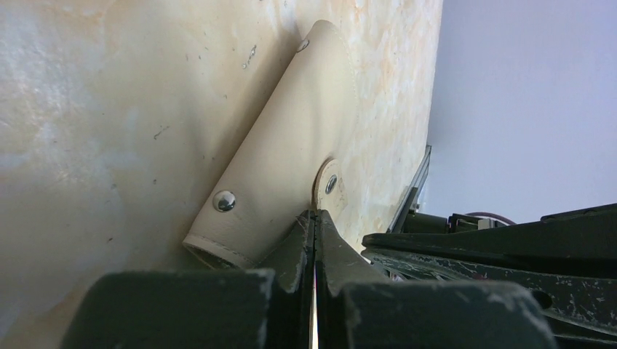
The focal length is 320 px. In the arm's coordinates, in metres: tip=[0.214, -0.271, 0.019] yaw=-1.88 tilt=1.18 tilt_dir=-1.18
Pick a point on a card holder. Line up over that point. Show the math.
Card holder: pixel (284, 145)
Where the gripper would land: (285, 210)
Gap right in the image: about -0.030 m
Gap up in the image: about 0.037 m
Image right, in the arm's axes = (cos(yaw), sin(yaw)) = (cos(-1.88), sin(-1.88)) = (-0.304, -0.953)
Image up, in the arm's axes = (-sin(yaw), cos(yaw)) = (0.953, -0.304)
Move = gap right * image right + gap up * image up = -0.030 * (-0.304, -0.953) + 0.037 * (0.953, -0.304) = (0.044, 0.017) m
New position = tip + move = (0.214, -0.271) + (0.044, 0.017) = (0.258, -0.254) m
Length of the move = sqrt(0.044^2 + 0.017^2) = 0.047 m
Lined up already (within 0.02 m)? 0.047 >= 0.02, so no
